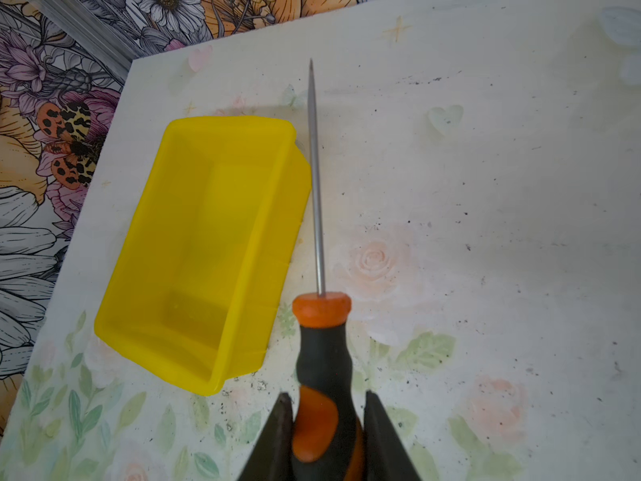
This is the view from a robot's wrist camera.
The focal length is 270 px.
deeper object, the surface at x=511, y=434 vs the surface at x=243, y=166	The surface at x=243, y=166
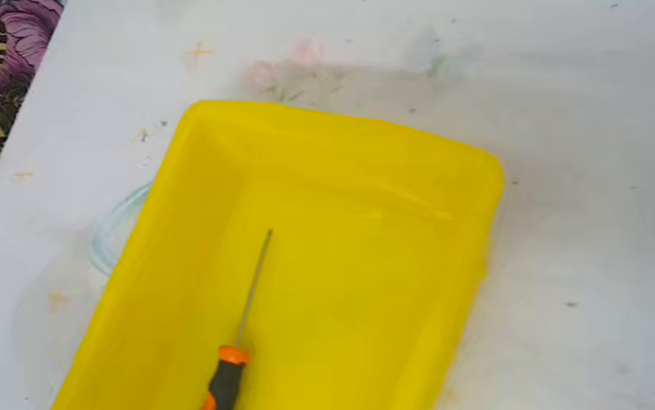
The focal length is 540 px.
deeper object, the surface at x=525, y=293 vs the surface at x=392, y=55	The surface at x=392, y=55
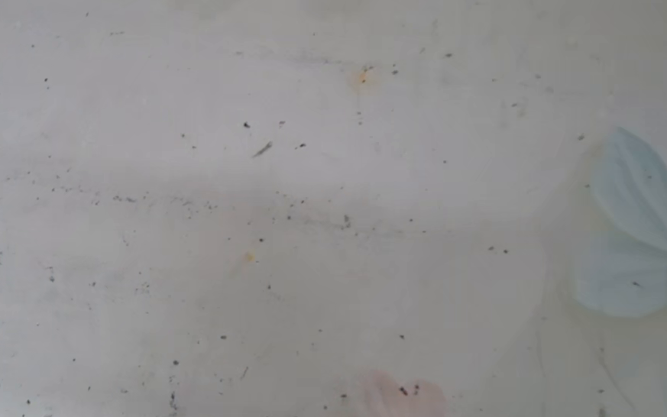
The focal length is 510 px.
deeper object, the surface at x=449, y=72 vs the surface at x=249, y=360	The surface at x=449, y=72
